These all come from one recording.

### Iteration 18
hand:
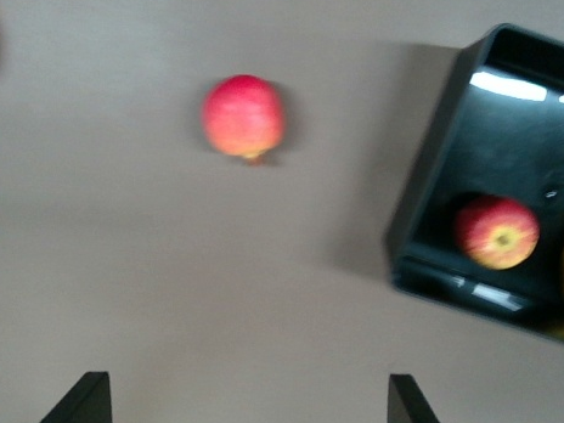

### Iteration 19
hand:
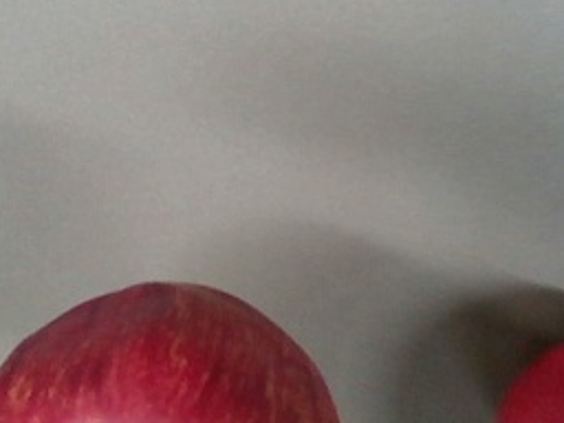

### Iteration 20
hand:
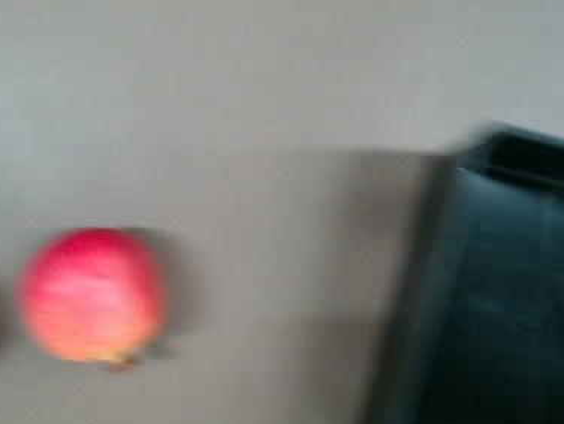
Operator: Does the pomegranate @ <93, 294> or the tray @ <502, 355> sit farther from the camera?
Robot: the tray
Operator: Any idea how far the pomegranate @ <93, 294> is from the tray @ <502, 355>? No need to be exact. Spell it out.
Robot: twenty-seven centimetres
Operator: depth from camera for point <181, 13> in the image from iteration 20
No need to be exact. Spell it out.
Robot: thirty-six centimetres
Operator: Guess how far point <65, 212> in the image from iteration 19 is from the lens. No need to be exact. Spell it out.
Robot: twenty-seven centimetres
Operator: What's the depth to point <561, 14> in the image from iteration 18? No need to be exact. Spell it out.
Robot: forty-six centimetres
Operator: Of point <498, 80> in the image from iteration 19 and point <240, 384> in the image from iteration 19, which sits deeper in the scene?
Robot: point <498, 80> in the image from iteration 19
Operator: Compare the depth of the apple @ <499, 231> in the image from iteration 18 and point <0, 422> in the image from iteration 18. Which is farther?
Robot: point <0, 422> in the image from iteration 18
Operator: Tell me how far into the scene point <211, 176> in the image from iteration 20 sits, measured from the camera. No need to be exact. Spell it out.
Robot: thirty-seven centimetres
